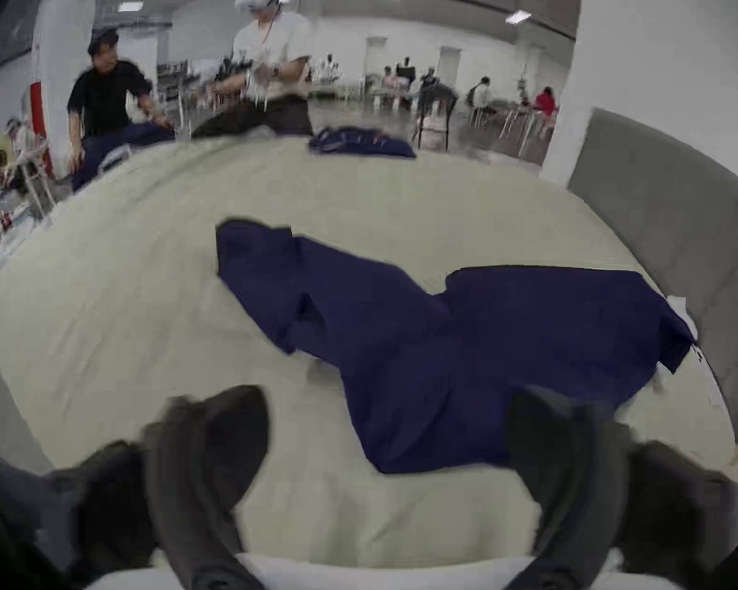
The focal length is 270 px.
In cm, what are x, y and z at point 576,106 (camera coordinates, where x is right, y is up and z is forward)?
(102.0, 91.6, 82.4)

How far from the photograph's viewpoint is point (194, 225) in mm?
401

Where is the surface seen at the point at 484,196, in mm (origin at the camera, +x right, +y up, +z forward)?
(267, 226, 555)

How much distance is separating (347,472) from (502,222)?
1.647ft

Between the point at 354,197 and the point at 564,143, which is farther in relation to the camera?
the point at 564,143

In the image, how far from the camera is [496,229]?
46.1cm

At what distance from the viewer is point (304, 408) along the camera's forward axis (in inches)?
9.08

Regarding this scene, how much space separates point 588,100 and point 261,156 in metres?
1.41

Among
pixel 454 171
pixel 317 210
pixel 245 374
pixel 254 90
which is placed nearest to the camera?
pixel 245 374

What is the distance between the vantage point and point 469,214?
48.4 cm

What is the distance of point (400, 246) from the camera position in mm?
400

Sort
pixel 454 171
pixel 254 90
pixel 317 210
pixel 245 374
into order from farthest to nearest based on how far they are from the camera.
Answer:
pixel 254 90, pixel 454 171, pixel 317 210, pixel 245 374

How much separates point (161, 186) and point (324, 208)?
454 millimetres

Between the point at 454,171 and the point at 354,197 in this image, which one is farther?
the point at 454,171

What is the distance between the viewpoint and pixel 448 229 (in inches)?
17.48

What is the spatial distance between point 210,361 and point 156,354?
0.07 meters

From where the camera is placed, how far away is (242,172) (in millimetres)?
550

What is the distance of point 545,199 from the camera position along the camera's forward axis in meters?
0.60

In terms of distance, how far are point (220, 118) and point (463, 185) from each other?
1142mm

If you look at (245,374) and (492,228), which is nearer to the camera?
(245,374)

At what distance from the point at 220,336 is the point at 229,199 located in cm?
31.9

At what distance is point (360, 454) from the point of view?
0.21m

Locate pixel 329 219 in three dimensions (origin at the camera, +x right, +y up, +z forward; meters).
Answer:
(-0.066, 0.124, 0.433)
